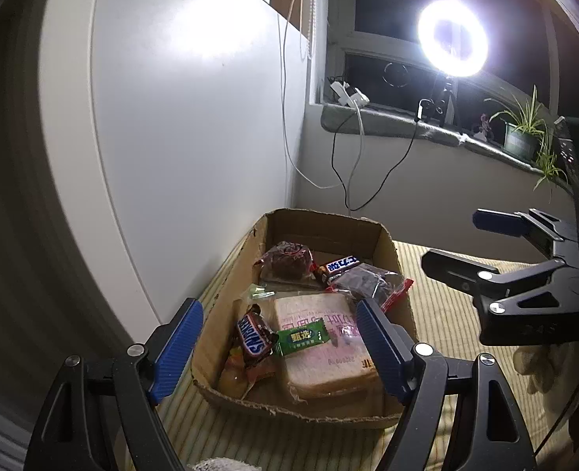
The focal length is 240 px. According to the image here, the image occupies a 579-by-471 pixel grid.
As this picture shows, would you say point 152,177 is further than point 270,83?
No

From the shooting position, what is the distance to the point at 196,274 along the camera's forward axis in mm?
273

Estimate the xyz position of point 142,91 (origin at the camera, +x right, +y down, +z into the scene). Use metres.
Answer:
(-0.107, -0.107, 0.130)

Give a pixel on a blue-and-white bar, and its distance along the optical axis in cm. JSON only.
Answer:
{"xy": [338, 265], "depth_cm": 29.9}

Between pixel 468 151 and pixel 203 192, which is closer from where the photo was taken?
pixel 203 192

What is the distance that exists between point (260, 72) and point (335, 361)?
1.279 feet

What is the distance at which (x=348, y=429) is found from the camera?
6.04 inches

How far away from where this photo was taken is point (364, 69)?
3.687 ft

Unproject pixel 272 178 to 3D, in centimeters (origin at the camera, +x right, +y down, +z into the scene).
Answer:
(-3.5, -11.8, 48.8)

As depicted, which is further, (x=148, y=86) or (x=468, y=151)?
(x=468, y=151)

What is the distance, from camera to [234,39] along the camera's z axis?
217mm

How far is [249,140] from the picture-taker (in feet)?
1.123

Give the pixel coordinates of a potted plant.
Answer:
(523, 132)

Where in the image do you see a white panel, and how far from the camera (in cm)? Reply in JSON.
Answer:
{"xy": [189, 141], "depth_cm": 20.8}

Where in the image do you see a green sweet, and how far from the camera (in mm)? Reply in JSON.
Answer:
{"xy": [303, 336], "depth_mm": 186}

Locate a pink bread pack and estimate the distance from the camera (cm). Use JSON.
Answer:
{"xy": [324, 352], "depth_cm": 18.4}

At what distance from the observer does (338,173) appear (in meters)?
0.673

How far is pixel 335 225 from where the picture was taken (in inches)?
13.43

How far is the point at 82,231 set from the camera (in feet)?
0.351

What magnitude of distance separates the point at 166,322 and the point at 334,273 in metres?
0.201

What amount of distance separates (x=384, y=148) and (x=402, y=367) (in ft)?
2.198

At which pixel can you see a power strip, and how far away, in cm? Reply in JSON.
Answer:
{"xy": [349, 93], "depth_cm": 65.2}

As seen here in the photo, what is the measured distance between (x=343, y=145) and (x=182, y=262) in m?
0.568
